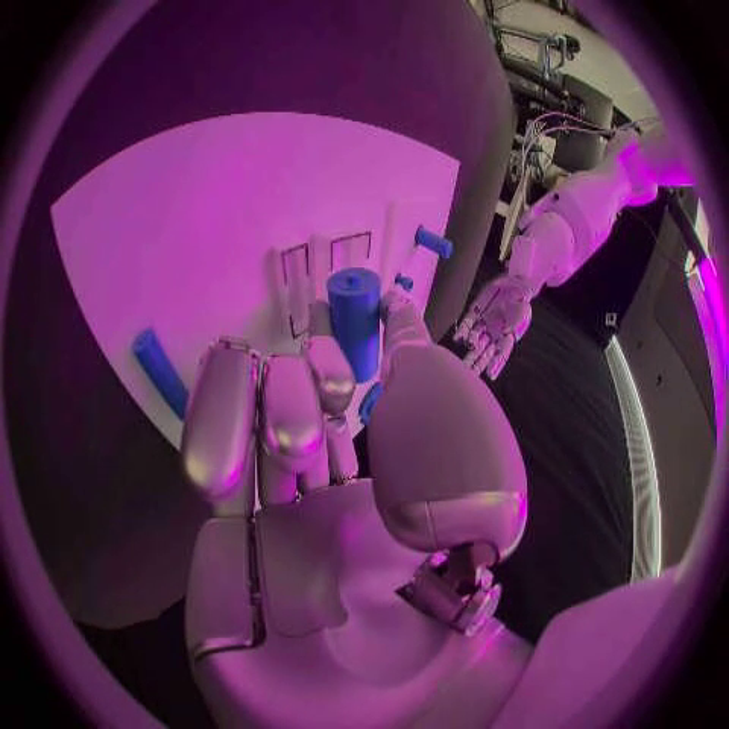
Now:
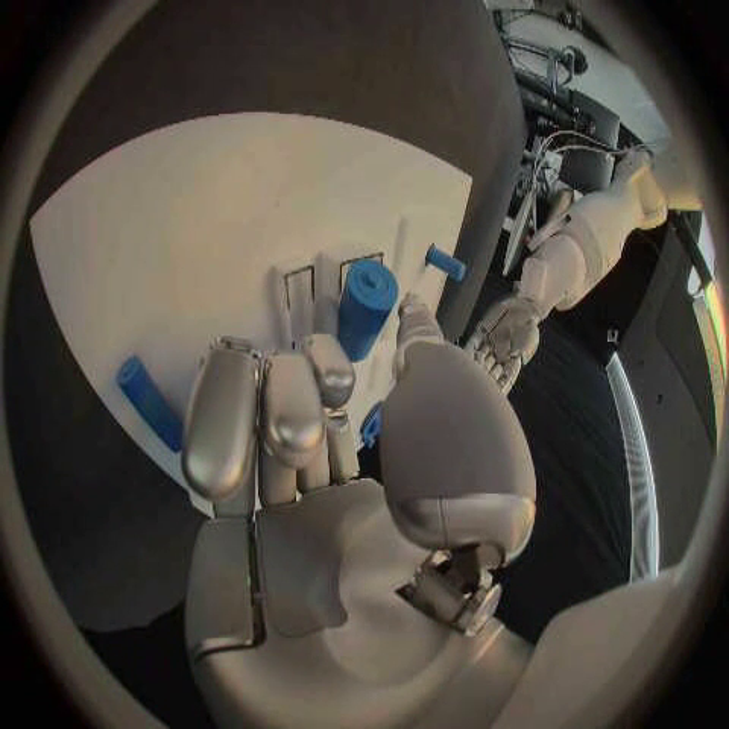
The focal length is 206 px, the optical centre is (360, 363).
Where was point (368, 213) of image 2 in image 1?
[356, 198]
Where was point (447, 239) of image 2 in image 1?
[436, 220]
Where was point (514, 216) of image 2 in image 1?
[508, 200]
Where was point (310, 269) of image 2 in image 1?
[304, 247]
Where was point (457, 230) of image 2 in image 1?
[446, 212]
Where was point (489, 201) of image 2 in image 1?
[479, 185]
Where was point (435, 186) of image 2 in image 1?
[421, 171]
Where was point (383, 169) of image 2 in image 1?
[369, 157]
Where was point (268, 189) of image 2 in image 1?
[266, 179]
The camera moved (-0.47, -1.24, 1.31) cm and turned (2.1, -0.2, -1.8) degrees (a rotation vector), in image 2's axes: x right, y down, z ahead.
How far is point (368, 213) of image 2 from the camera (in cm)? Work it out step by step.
In image 1: (356, 198)
Lens distortion: too large to triangulate
Estimated depth ≈ 13.6 cm
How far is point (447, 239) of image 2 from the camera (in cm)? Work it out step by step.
In image 1: (436, 220)
Lens distortion: too large to triangulate
Estimated depth ≈ 24.1 cm
